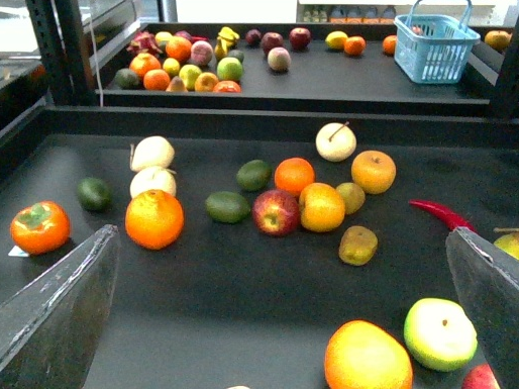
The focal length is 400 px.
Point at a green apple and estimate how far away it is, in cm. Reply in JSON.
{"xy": [441, 334], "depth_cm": 47.9}
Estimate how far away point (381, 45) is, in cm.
171.2
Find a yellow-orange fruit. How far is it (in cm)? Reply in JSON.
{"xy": [367, 358], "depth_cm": 43.8}
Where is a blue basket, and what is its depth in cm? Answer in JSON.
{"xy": [437, 47], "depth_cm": 128.8}
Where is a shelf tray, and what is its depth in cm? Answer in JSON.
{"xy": [216, 309], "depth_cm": 57.8}
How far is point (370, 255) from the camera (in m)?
0.632
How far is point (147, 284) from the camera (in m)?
0.617
